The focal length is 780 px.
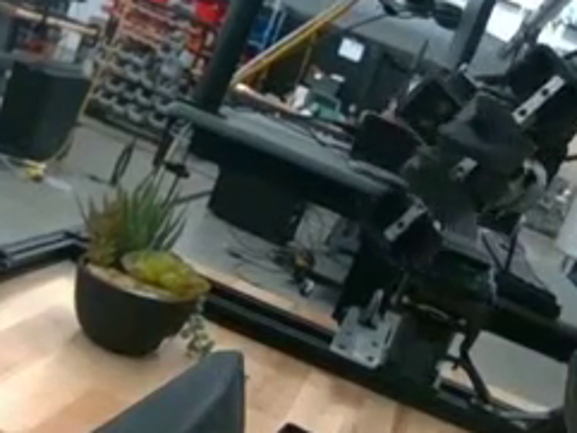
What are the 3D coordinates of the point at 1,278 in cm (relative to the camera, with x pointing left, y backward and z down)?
(19.6, -54.2, 4.3)

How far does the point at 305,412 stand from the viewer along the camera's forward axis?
495 millimetres

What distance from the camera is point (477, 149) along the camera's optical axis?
553 mm

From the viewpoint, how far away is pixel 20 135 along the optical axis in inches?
139.95

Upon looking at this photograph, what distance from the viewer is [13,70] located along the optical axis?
348.1 centimetres

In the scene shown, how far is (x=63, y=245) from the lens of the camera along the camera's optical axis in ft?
2.04

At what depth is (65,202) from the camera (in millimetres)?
3172

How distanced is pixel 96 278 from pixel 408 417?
0.772ft

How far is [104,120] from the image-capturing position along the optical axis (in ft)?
13.20

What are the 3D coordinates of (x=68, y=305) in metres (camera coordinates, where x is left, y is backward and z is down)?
(0.146, -0.525, 0.059)

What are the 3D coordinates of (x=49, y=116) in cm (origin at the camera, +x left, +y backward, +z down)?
(106.7, -357.3, -44.8)

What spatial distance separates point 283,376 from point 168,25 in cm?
355.5

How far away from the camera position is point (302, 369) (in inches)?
22.03

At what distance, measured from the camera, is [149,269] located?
1.910 feet
